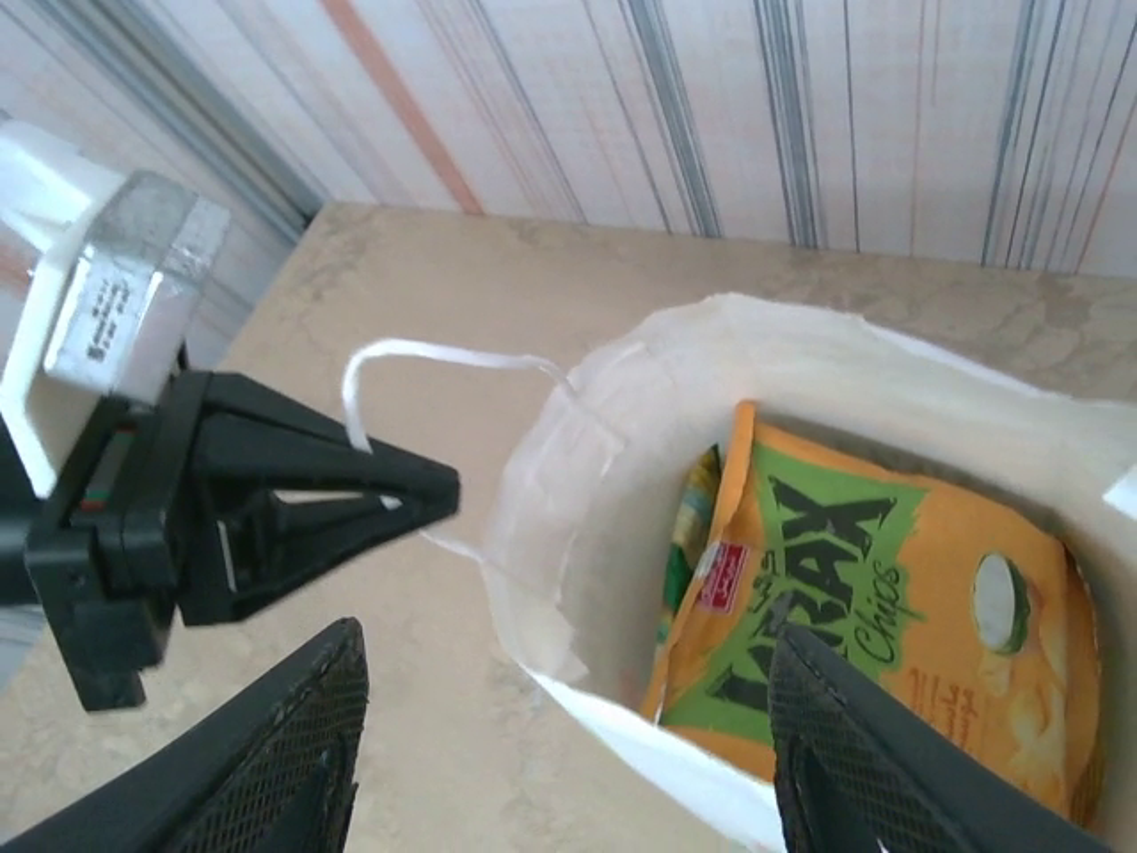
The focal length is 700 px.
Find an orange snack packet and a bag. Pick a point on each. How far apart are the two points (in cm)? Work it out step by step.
Orange snack packet: at (933, 587), depth ≈ 27.0 cm
Bag: at (590, 448), depth ≈ 29.6 cm
Gap in the image plane ≈ 14.3 cm
Depth gap = 29.6 − 27.0 = 2.6 cm
Total distance = √(gap in the image plane² + depth gap²) = √(14.3² + 2.6²) = 14.5 cm
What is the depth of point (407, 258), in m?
0.754
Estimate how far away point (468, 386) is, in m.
0.634
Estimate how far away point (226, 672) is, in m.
0.591
